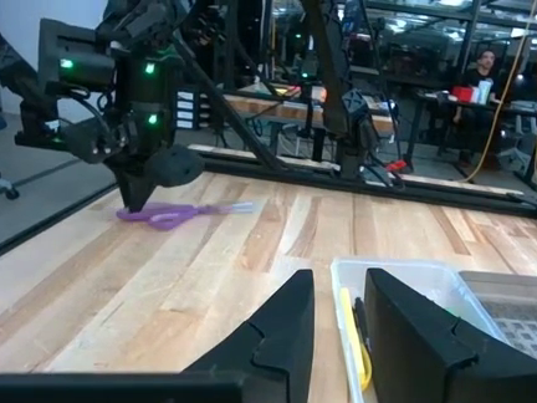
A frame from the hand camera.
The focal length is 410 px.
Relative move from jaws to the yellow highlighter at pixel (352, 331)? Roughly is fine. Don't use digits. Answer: Right twenty-six millimetres; down one hundred fifty-seven millimetres; forward two hundred three millimetres.
